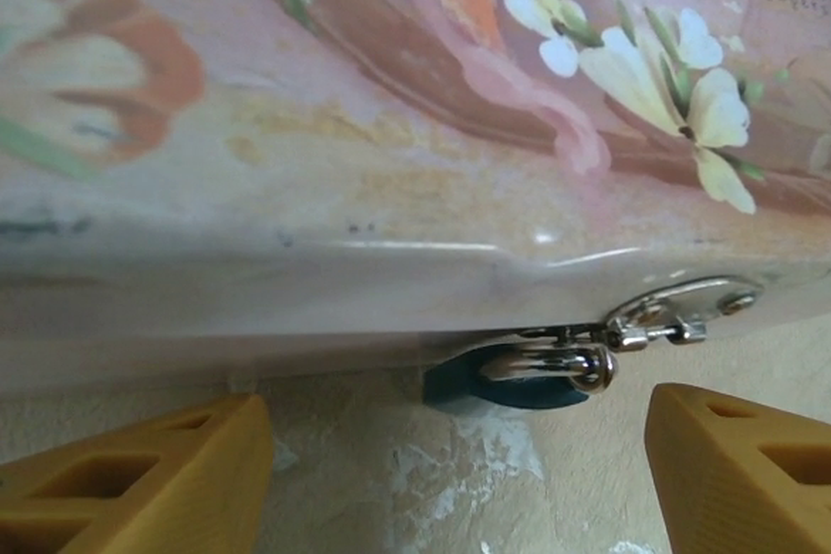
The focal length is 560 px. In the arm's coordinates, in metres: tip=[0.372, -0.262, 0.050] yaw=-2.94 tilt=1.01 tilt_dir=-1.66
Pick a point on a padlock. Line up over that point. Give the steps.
Padlock: at (519, 372)
Where the gripper would land: (387, 432)
Gap right in the picture ≈ 0.006 m
Gap up in the picture ≈ 0.005 m
Picture right, in the arm's axes = (cos(yaw), sin(yaw)) = (cos(-2.94), sin(-2.94)) = (-0.980, -0.200)
Picture up, in the arm's axes = (-sin(yaw), cos(yaw)) = (0.200, -0.980)
Move = gap right × picture right + gap up × picture up = 0.006 × (-0.980, -0.200) + 0.005 × (0.200, -0.980) = (-0.005, -0.006) m
Target = tip + move = (0.372, -0.262) + (-0.005, -0.006) = (0.367, -0.268) m
Length of the move = √((-0.005)² + (-0.006)²) = 0.008 m
Lined up to begin with (within 0.02 m)? 0.008 < 0.02, so yes
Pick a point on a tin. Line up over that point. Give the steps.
Tin: at (426, 85)
Where the gripper would land: (387, 432)
Gap right in the picture ≈ -0.026 m, after correcting for the viewing angle (in raw pixels, the point is right of the landing spot)
Gap up in the picture ≈ 0.022 m
Picture right, in the arm's axes = (cos(yaw), sin(yaw)) = (cos(-2.94), sin(-2.94)) = (-0.980, -0.200)
Picture up, in the arm's axes = (-sin(yaw), cos(yaw)) = (0.200, -0.980)
Move = gap right × picture right + gap up × picture up = -0.026 × (-0.980, -0.200) + 0.022 × (0.200, -0.980) = (0.030, -0.016) m
Target = tip + move = (0.372, -0.262) + (0.030, -0.016) = (0.402, -0.278) m
Length of the move = √(0.030² + (-0.016)²) = 0.034 m
Lined up to begin with (within 0.02 m)? 0.034 ≥ 0.02, so no
